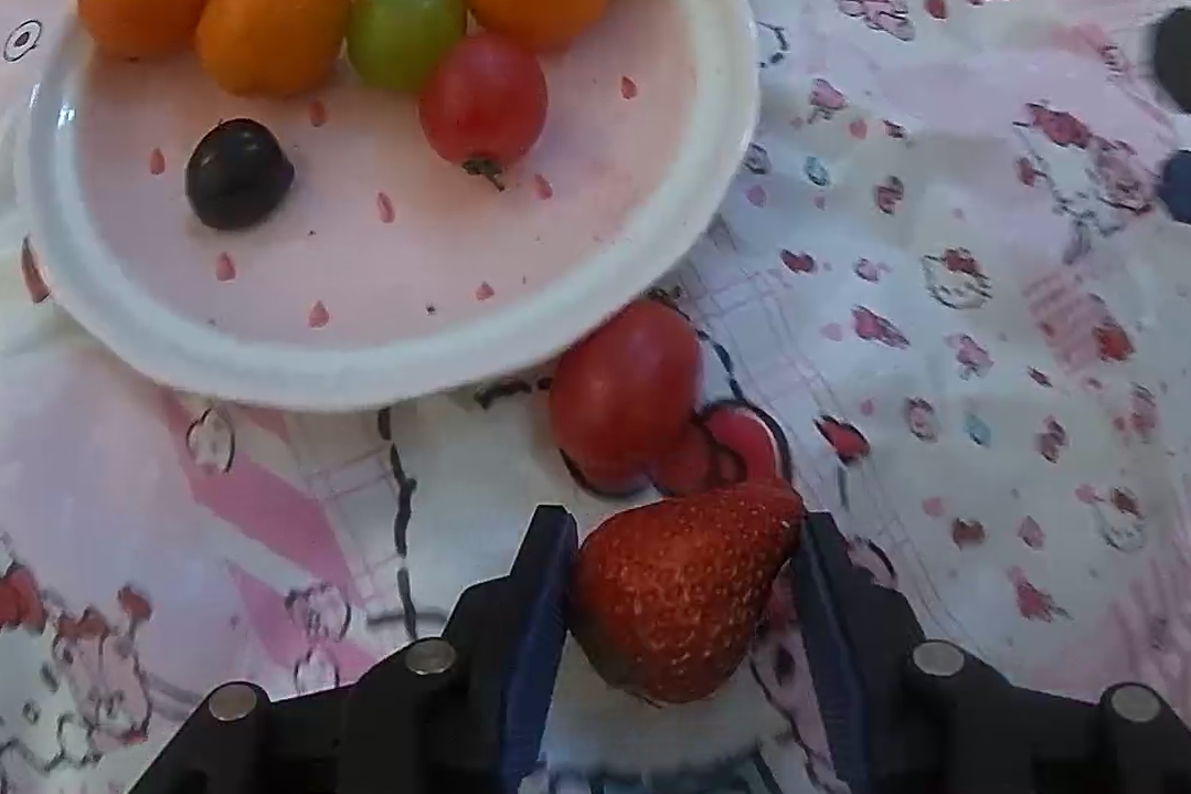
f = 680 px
To move the pink cartoon-cat print cloth @ column 1103, row 432 off the picture by the shortest route, should it be slid right or left?
a) right b) left
a
The pink cartoon-cat print cloth @ column 1103, row 432 would fall on which page of a book spread, left or right, if the image is printed mirrored?
a) right b) left
b
